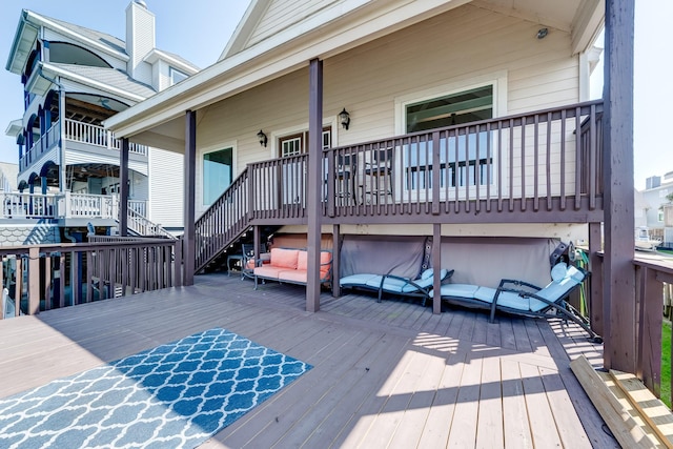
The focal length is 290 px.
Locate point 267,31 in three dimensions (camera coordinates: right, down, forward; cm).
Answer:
(-164, -462, 693)

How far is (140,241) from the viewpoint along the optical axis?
536 centimetres

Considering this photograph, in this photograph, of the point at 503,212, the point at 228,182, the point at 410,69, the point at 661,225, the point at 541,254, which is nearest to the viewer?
the point at 503,212

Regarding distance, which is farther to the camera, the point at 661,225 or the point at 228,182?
the point at 661,225

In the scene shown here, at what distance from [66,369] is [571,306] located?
18.2ft

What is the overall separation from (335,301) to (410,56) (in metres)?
4.60

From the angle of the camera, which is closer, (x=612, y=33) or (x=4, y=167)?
(x=612, y=33)

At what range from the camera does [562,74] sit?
421cm

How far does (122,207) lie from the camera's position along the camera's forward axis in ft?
23.6

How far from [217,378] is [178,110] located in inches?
206

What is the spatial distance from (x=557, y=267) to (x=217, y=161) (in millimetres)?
8275

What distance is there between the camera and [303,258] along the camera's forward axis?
17.3ft

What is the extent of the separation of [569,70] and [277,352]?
17.7 feet

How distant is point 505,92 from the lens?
4547 millimetres

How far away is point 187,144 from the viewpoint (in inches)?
219

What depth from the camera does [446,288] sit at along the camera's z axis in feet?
13.4

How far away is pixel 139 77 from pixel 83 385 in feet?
57.5

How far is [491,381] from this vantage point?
226 centimetres

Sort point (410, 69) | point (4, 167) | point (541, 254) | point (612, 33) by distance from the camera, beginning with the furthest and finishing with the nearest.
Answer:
point (4, 167) → point (410, 69) → point (541, 254) → point (612, 33)

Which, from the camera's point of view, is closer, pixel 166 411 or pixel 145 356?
pixel 166 411

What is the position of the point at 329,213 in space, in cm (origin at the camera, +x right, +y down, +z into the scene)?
(-12, -18, 491)

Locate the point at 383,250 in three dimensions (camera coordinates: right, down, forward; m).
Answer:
(0.85, 0.48, 5.30)

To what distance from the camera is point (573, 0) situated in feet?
12.0
